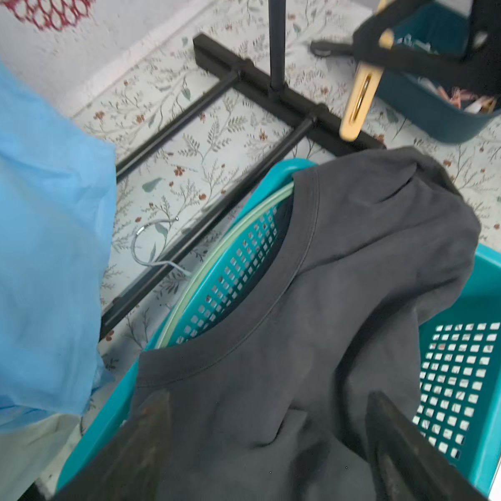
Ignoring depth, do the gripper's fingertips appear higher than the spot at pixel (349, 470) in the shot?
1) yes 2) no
1

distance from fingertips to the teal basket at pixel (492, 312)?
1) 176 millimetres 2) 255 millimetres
2

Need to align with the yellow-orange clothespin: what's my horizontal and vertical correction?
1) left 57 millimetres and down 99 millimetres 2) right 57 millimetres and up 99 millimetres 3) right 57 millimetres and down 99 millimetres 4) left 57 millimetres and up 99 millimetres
2

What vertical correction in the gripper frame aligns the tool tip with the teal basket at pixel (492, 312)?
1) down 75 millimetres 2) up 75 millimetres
1

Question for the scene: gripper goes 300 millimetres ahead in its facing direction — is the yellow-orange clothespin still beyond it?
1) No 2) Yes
1

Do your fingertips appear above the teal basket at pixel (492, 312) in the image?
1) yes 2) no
2

